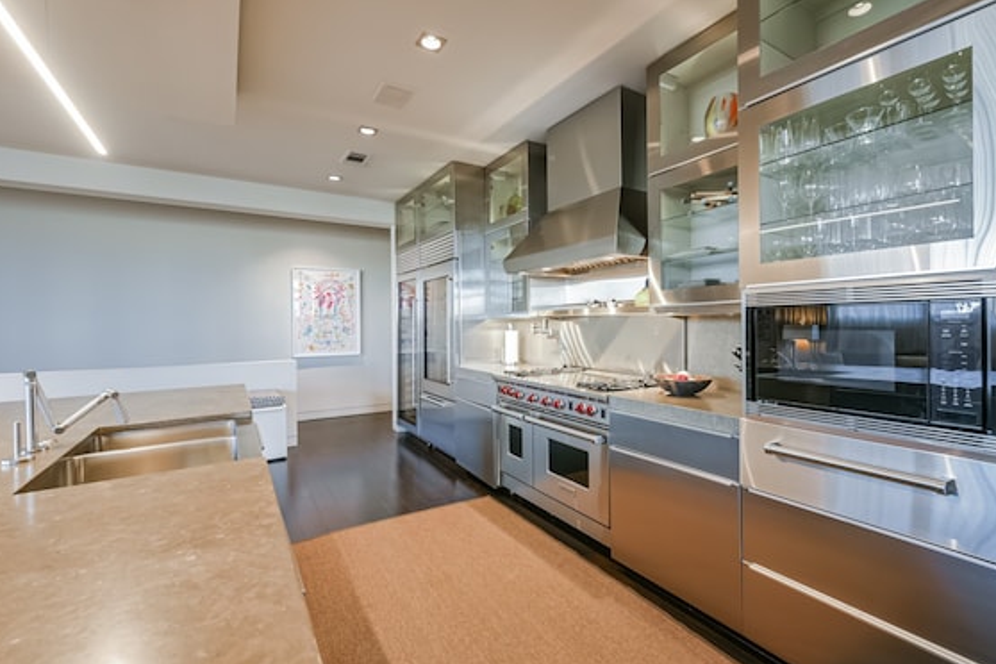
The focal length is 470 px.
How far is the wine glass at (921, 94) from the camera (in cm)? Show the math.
Edges: (916, 76), (929, 111)
True span: about 13.0 cm
Apparent span = sqrt((929 - 916)^2 + (111 - 76)^2) = 37 px
Distance = focal length * true span / apparent span = 470 * 13.0 / 37 = 165.1 cm
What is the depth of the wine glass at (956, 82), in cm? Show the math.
Edges: (955, 55), (957, 103)
True span: about 15.5 cm
Apparent span = sqrt((957 - 955)^2 + (103 - 55)^2) = 48 px
Distance = focal length * true span / apparent span = 470 * 15.5 / 48 = 151.8 cm
